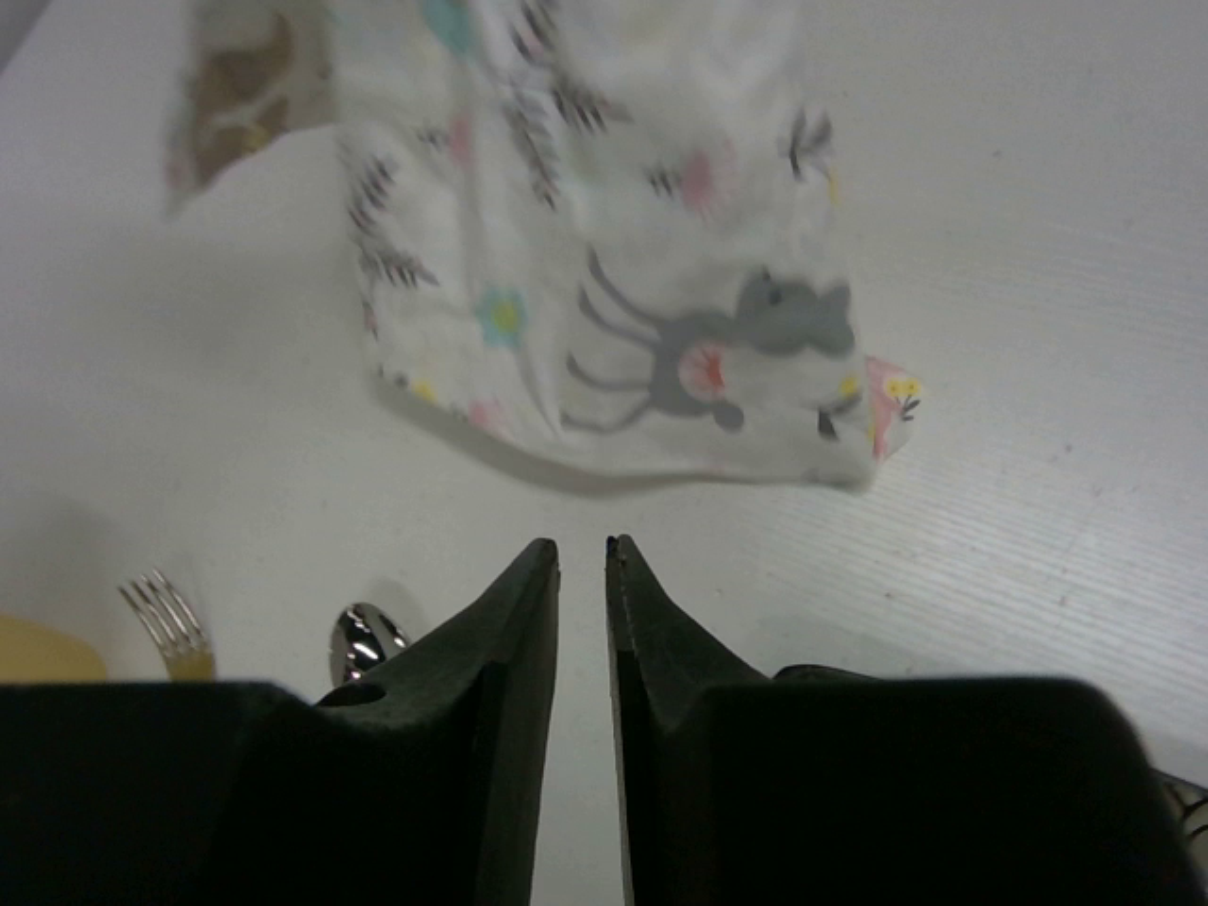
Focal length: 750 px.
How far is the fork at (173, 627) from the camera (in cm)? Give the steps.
Real span ≈ 2.5 cm
Opposite edges: (152, 640), (195, 614)
Apparent span = √((195 − 152)² + (640 − 614)²) = 50 px
Depth = focal length × real span / apparent span = 750 × 2.5 / 50 = 37.5 cm
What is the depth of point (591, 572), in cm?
31.4
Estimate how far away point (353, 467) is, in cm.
35.8
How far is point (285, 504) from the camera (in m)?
0.36
